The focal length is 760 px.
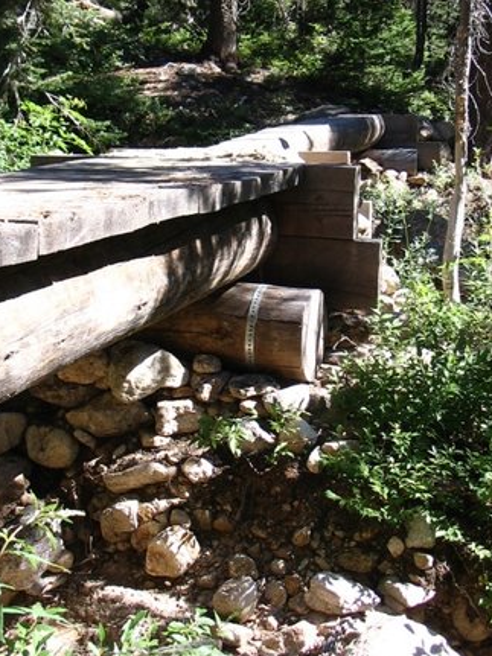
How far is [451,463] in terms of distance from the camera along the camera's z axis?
11.0 ft

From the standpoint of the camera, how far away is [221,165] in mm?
4799

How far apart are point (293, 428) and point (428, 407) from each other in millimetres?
659

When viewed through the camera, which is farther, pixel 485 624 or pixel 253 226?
pixel 253 226

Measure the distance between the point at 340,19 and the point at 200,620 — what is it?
14.6m

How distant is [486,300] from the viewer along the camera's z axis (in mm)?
4624

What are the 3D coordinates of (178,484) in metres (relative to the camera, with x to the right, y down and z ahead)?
(-0.33, 0.77, 3.78)

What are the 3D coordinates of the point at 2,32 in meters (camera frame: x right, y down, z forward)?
(-2.98, -3.61, 9.10)

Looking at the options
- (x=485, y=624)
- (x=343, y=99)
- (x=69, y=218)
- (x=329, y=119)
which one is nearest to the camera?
(x=69, y=218)

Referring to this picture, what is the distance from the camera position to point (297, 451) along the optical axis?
12.4 ft

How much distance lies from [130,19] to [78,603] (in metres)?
16.7

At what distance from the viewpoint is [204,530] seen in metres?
3.69

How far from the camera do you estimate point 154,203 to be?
9.67 feet

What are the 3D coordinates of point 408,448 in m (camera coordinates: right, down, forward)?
(0.74, 0.55, 3.52)

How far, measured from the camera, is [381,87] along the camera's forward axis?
13.8 meters

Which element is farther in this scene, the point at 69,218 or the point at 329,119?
the point at 329,119

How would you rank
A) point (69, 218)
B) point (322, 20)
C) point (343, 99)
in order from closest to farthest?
point (69, 218)
point (343, 99)
point (322, 20)

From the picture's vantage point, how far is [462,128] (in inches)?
200

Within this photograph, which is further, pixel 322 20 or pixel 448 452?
pixel 322 20

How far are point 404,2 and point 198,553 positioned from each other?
17742mm

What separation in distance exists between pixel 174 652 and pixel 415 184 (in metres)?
5.90

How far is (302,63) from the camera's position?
15038mm

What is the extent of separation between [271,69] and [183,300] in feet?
39.6
